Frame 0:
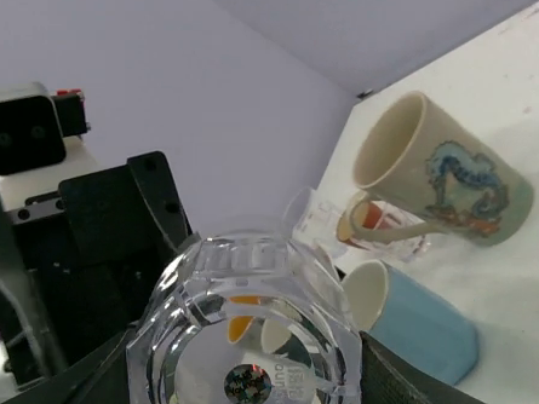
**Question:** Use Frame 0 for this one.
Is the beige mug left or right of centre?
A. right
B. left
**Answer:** A

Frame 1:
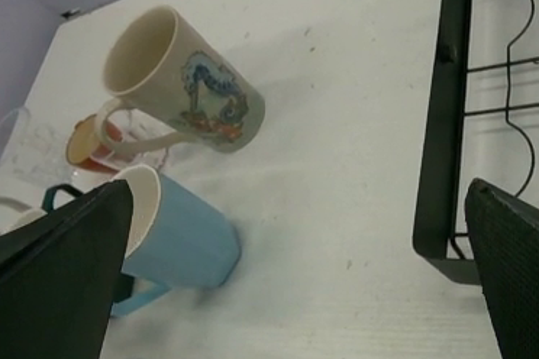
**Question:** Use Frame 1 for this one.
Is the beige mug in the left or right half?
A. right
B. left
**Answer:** B

